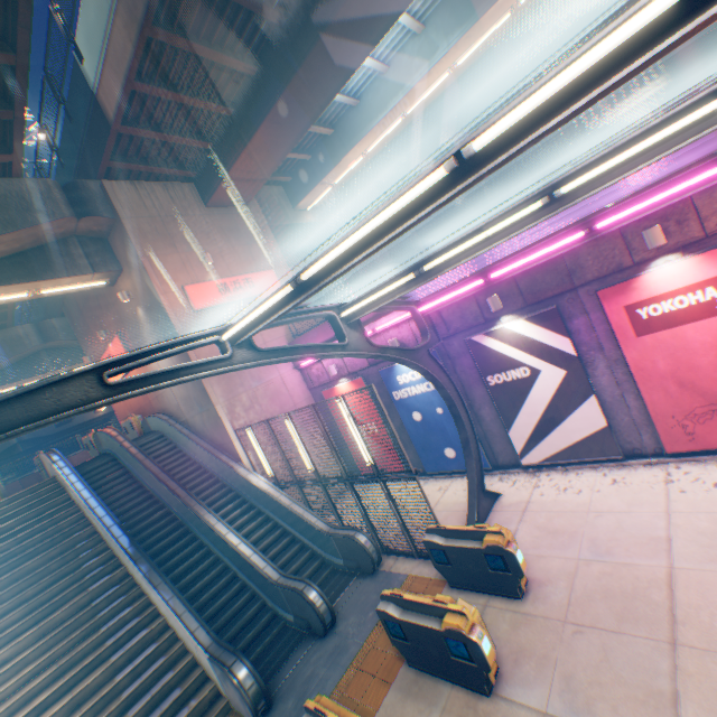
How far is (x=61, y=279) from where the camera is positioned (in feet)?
41.8

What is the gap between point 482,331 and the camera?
10.5m

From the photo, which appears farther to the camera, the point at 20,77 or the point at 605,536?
the point at 20,77

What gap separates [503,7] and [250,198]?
11628mm

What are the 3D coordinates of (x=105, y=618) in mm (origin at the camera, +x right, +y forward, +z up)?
(-6392, 9070, -6590)

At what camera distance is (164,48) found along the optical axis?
33.1ft

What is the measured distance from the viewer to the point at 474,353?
10852 millimetres

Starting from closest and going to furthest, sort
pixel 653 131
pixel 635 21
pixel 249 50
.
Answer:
pixel 635 21, pixel 653 131, pixel 249 50

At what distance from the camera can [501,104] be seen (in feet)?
87.4

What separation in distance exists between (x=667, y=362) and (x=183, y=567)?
1384cm

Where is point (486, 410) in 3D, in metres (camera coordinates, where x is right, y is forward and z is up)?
(4.07, 11.38, -1.65)

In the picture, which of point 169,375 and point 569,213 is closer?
point 169,375

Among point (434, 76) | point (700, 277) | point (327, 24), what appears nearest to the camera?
point (700, 277)

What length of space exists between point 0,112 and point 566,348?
16009 mm

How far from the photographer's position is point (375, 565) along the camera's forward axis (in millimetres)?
10109

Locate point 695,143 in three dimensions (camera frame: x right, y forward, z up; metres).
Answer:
(6.45, 6.87, 4.11)

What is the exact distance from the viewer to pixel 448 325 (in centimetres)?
1118

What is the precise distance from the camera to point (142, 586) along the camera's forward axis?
9.67 meters

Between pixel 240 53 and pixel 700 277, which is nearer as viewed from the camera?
pixel 700 277

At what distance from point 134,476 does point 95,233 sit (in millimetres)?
9431

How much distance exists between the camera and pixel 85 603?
30.8 feet

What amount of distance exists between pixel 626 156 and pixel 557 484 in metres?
8.40

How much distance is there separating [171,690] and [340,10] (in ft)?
55.1
